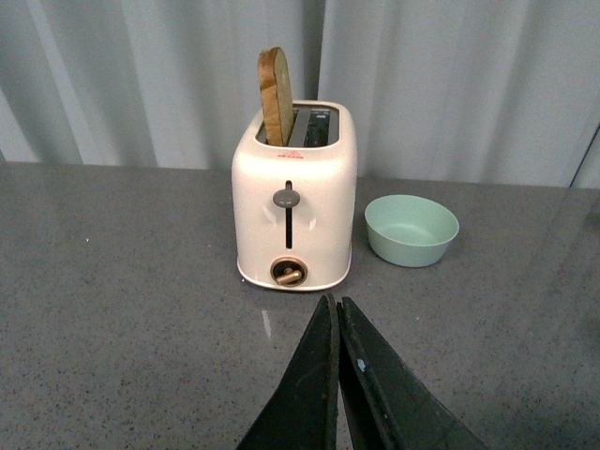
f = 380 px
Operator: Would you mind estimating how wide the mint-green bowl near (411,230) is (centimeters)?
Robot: 11.4 cm
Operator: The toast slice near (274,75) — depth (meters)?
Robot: 0.371 m
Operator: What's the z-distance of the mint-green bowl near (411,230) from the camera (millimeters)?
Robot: 541 mm
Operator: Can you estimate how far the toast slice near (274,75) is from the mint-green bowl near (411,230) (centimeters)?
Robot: 29.5 cm
